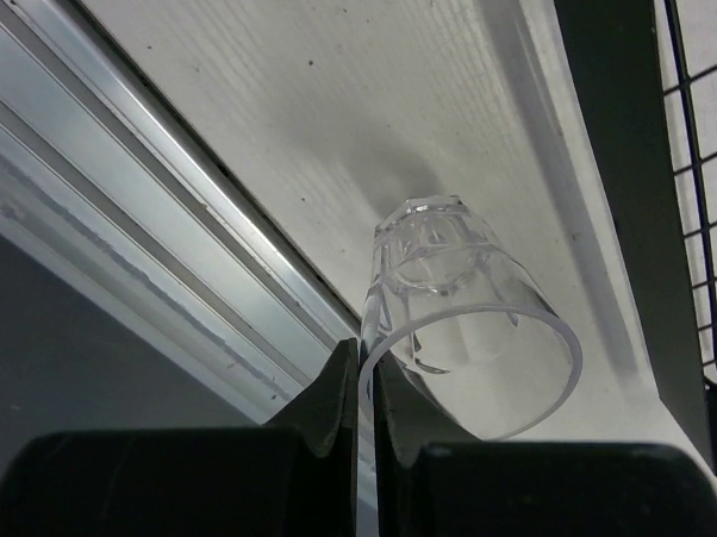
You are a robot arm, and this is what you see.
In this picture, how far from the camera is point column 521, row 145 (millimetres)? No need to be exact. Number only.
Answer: 199
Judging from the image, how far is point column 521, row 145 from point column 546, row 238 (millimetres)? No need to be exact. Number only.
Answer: 54
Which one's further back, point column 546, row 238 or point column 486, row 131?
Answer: point column 546, row 238
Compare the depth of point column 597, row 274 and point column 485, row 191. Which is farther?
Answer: point column 597, row 274
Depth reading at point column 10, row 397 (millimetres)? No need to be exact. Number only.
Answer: 256
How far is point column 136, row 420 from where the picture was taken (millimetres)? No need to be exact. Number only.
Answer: 279
